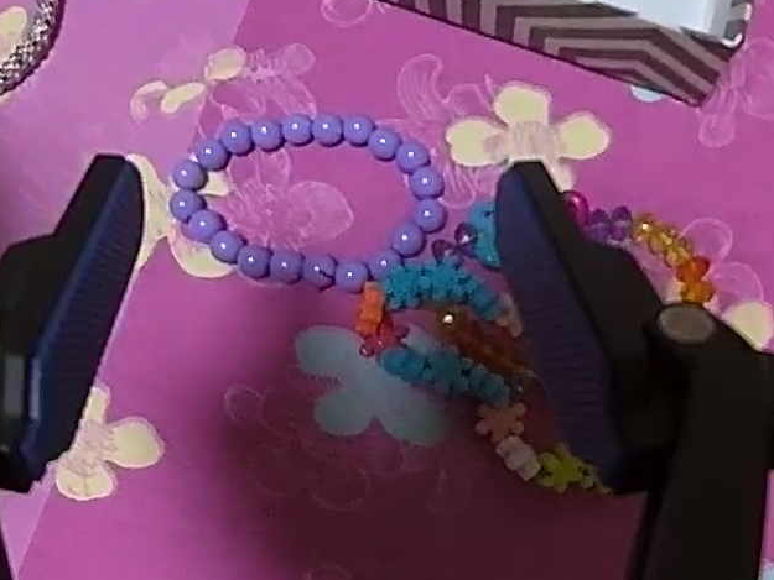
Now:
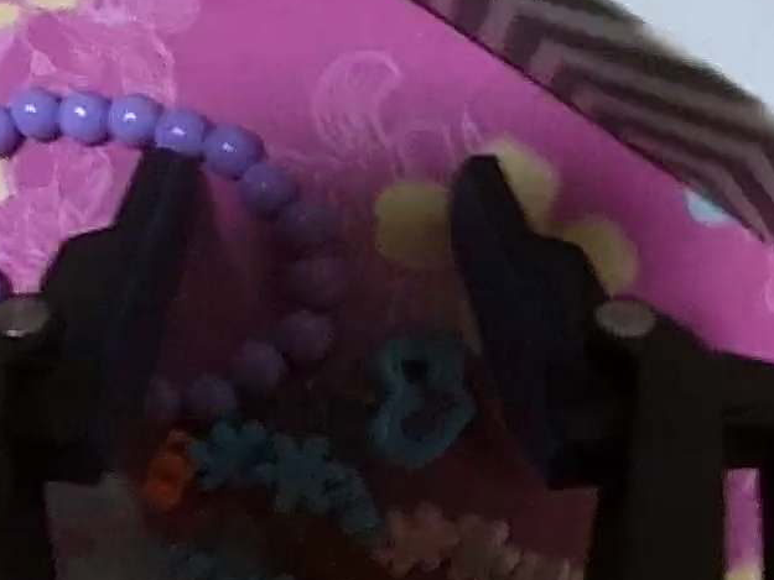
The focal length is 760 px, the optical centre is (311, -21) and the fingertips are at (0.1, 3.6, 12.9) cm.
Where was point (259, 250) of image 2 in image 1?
[389, 176]
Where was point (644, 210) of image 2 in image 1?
[607, 105]
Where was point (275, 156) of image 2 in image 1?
[383, 126]
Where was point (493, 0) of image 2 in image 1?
[482, 3]
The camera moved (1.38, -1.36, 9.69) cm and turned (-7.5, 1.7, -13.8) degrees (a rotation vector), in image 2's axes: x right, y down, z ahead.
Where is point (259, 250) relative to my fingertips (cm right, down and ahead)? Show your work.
In image 1: (389, 176)
Lens distortion: small
Without the rotation = (389, 176) rotated by (7.5, -1.7, 13.8) degrees = (329, 83)
Shift in y = 83 - 250 = -167 px
Pixels from centre = 83 - (-21) = 104 px
Depth = (focal length · move down - pixels from centre · move ahead) / shift = (760 · (-1.36) - 104 · 9.69) / (-167) = (-1033.6 - 1007.76) / (-167) = -2041.36 / (-167) = 12.2 cm
Right of the camera ≈ -0.9 cm
Down from the camera ≈ 4.6 cm
Offset = (right, down, depth) - fingertips = (-0.9, 4.6, 12.2) - (0.1, 3.6, 12.9) = (-1.0, 1.0, -0.7) cm
Between the fingers? yes
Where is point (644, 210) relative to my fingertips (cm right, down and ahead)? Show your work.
In image 1: (607, 105)
Lens distortion: significant, but it mostly cancels in the depth
Without the rotation = (607, 105) rotated by (7.5, -1.7, 13.8) degrees = (551, 67)
Shift in y = 67 - 210 = -143 px
Pixels from centre = 67 - (-21) = 88 px
Depth = (focal length · move down - pixels from centre · move ahead) / shift = (760 · (-1.36) - 88 · 9.69) / (-143) = (-1033.6 - 852.72) / (-143) = -1886.32 / (-143) = 13.2 cm
Right of the camera ≈ 6.4 cm
Down from the camera ≈ 4.5 cm
Offset = (right, down, depth) - fingertips = (6.4, 4.5, 13.2) - (0.1, 3.6, 12.9) = (6.3, 0.9, 0.3) cm
Between the fingers? no
